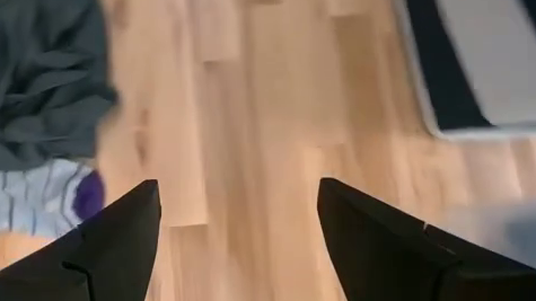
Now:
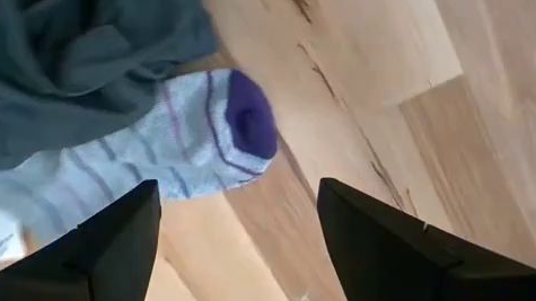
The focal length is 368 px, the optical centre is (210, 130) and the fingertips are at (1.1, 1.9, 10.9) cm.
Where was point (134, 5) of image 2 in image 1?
[59, 115]
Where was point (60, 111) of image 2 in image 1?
out of view
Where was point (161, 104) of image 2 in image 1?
[46, 167]
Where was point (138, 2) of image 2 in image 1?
[61, 115]
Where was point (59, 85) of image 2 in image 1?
[0, 133]
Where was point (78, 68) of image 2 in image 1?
[15, 129]
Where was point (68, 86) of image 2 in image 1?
[5, 134]
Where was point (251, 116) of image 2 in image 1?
[91, 197]
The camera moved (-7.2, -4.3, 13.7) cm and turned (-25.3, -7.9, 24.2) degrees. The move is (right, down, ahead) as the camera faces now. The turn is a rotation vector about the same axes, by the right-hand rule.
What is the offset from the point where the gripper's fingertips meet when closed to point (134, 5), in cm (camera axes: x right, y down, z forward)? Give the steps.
Same point in image 1: (59, 115)
Lens distortion: small
Without the rotation = (59, 115) rotated by (25.3, 7.9, -24.2) degrees = (77, 7)
Shift in x = 77 - 134 = -57 px
Pixels from centre = 77 - 210 = -133 px
Depth = (focal length × move right - pixels from centre × move ahead) / shift = (368 × (-7.2) - (-133) × 13.7) / (-57) = (-2649.6 - (-1822.1)) / (-57) = -827.5 / (-57) = 14.5 cm
Right of the camera = (x - centre x) × depth / focal length = (134 - 210) × 14.5 / 368 = -3.0 cm
Down from the camera = (y - centre y) × depth / focal length = (5 - 130) × 14.5 / 368 = -4.9 cm
From the fingertips = (right, down, depth) - fingertips = (-3.0, -4.9, 14.5) - (1.1, 1.9, 10.9) = (-4.1, -6.8, 3.6) cm
Between the fingers? no
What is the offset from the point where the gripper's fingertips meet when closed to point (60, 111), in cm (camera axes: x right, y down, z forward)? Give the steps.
Same point in image 1: out of view, so can't triangulate
Depth by eye ≈ 15.3 cm
Right of the camera = (x - centre x) × depth / focal length = (60 - 210) × 15.3 / 368 = -6.2 cm
Down from the camera = (y - centre y) × depth / focal length = (111 - 130) × 15.3 / 368 = -0.8 cm
From the fingertips = (right, down, depth) - fingertips = (-6.2, -0.8, 15.3) - (1.1, 1.9, 10.9) = (-7.3, -2.7, 4.4) cm
Between the fingers? no
